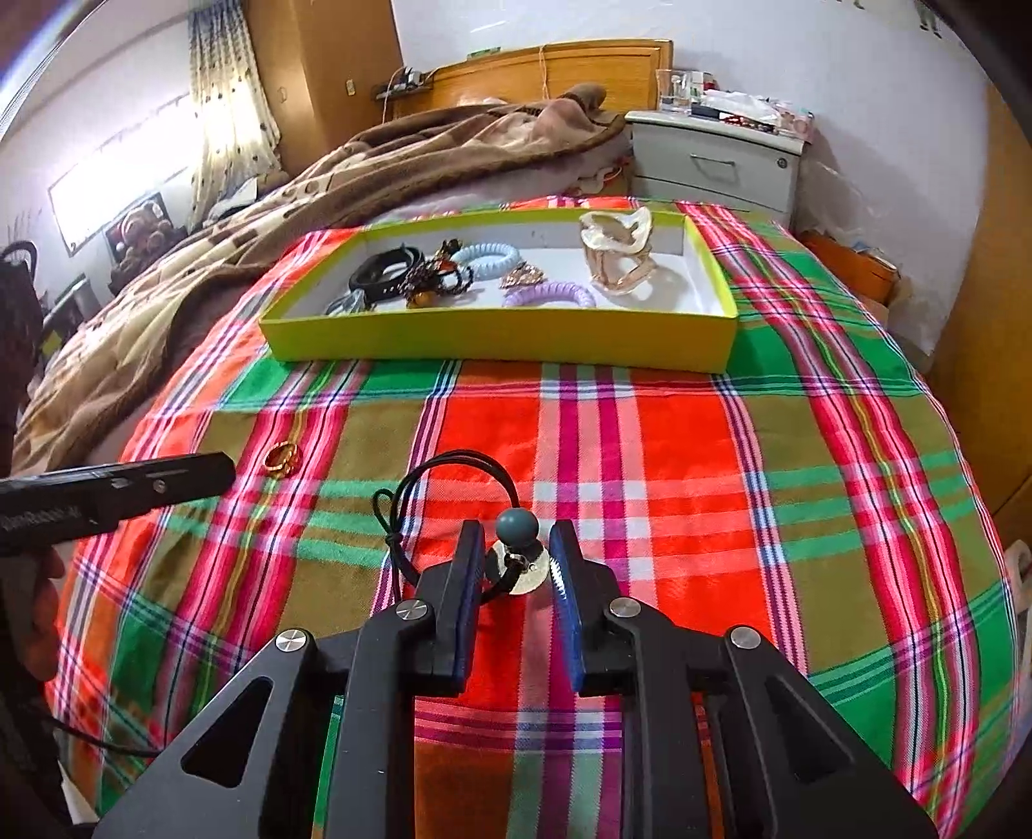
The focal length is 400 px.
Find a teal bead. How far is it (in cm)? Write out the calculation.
Pixel: (517, 528)
Endpoints: (496, 534), (537, 520)
Span in the image = √((537 - 496)² + (534 - 520)²) = 43 px
Real span ≈ 1.3 cm
Distance from the camera = focal length × real span / span in the image = 400 × 1.3 / 43 = 12.1 cm
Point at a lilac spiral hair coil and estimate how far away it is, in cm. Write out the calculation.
Pixel: (549, 292)
Endpoints: (508, 294), (591, 295)
Span in the image = √((591 - 508)² + (295 - 294)²) = 83 px
Real span ≈ 4.8 cm
Distance from the camera = focal length × real span / span in the image = 400 × 4.8 / 83 = 23.1 cm
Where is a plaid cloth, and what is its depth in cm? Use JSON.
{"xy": [800, 496], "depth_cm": 12.9}
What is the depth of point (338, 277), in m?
0.287
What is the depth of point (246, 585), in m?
0.131
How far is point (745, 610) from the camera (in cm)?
10.7
